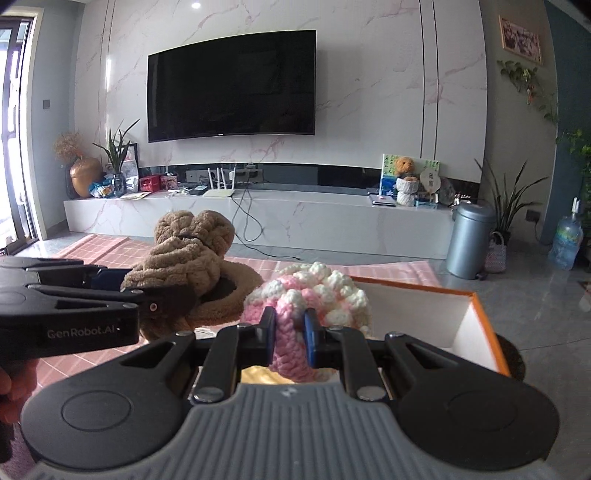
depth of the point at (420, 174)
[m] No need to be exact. roughly 1.6 m
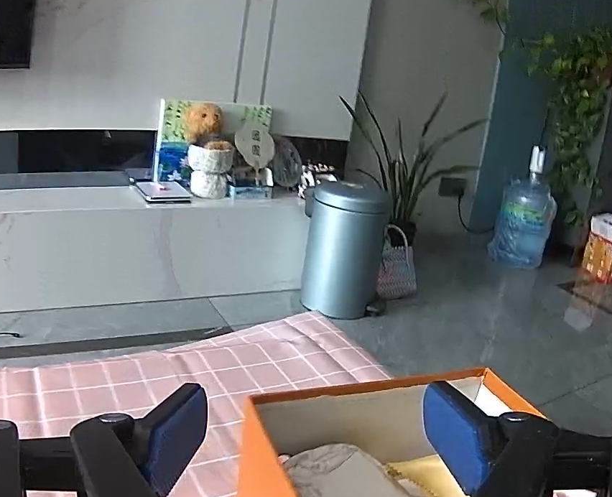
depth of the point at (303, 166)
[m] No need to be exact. roughly 1.9 m
